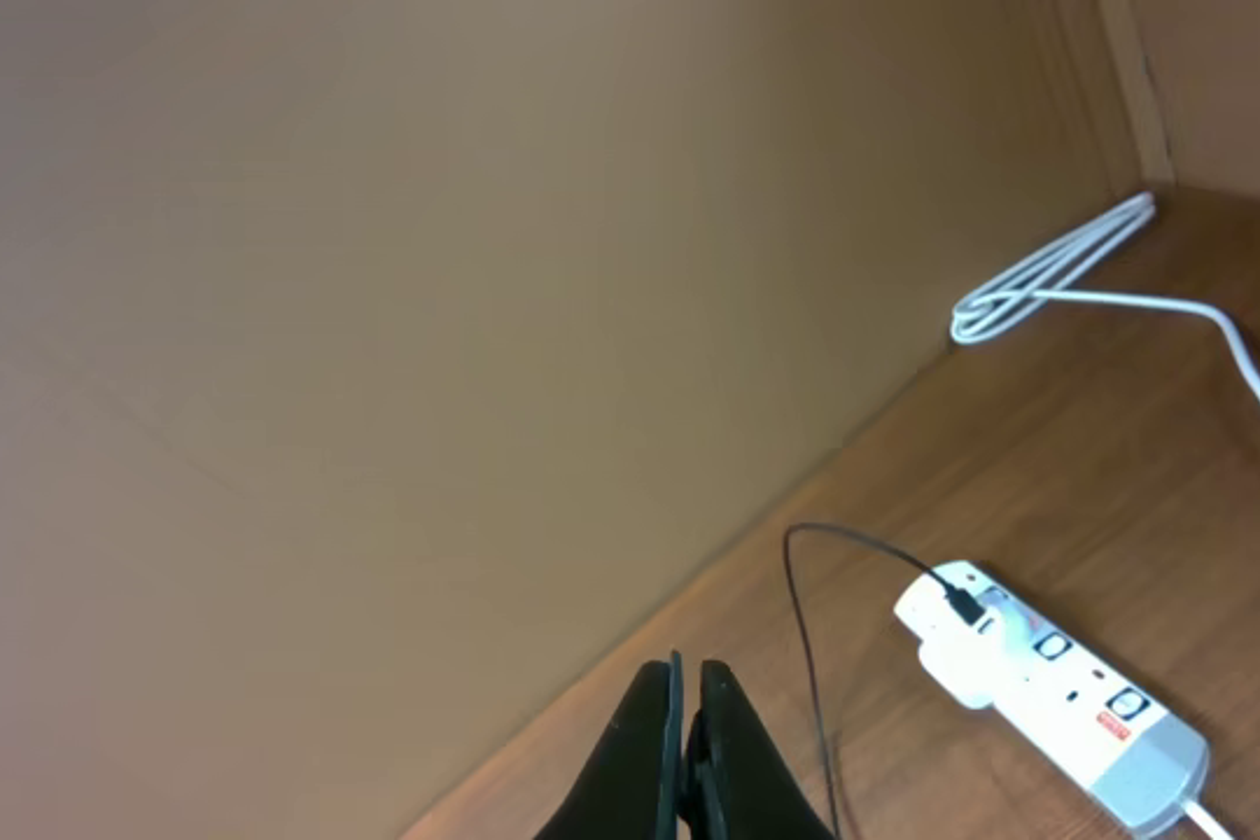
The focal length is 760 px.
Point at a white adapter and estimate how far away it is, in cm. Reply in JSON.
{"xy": [1006, 663], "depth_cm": 46.7}
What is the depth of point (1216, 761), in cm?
41.0
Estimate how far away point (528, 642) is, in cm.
70.6
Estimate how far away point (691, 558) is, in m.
0.735
